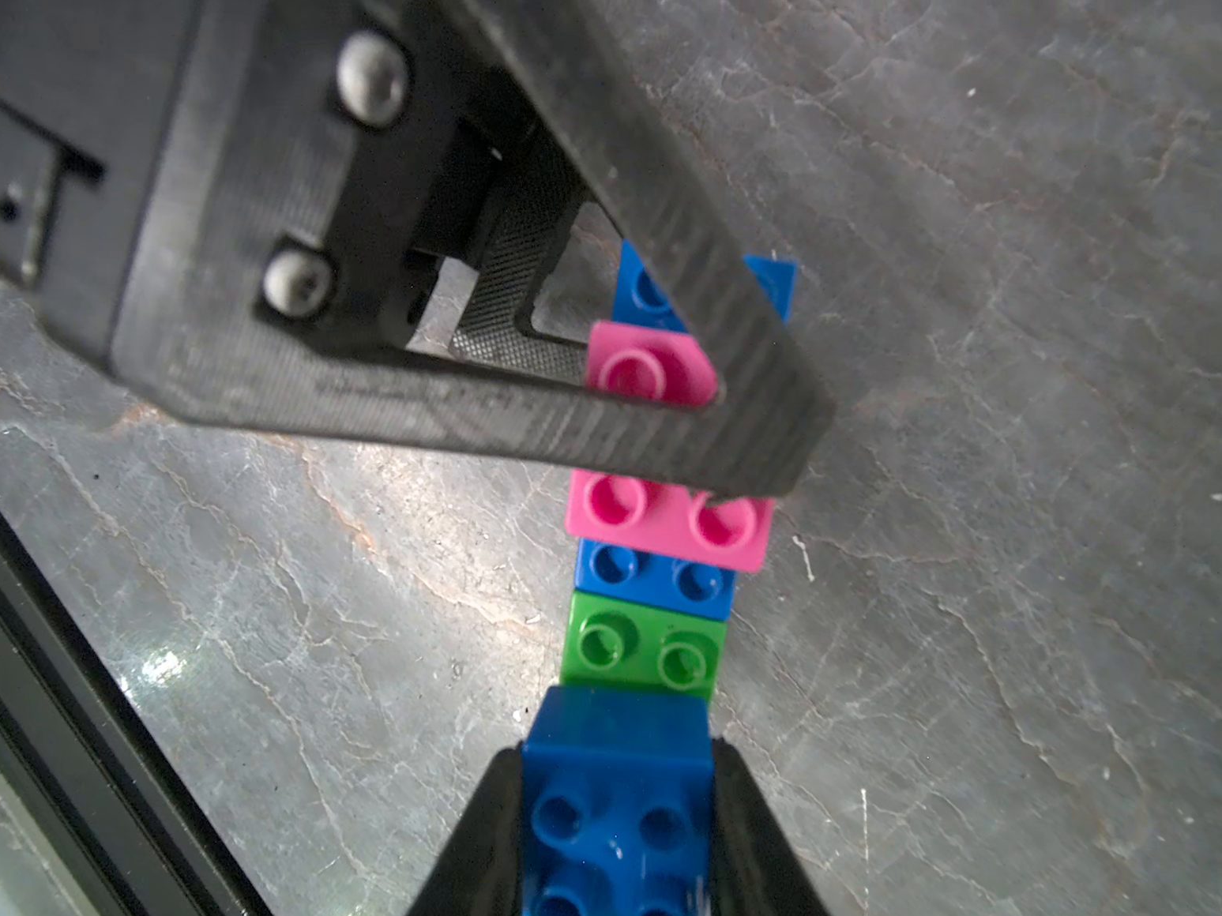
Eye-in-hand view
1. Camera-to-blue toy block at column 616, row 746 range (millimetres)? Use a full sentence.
The camera sees the blue toy block at column 616, row 746 at a depth of 84 millimeters.
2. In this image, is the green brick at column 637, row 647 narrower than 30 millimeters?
Yes
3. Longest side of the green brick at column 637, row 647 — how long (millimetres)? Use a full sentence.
At its longest, the green brick at column 637, row 647 measures roughly 28 millimeters.
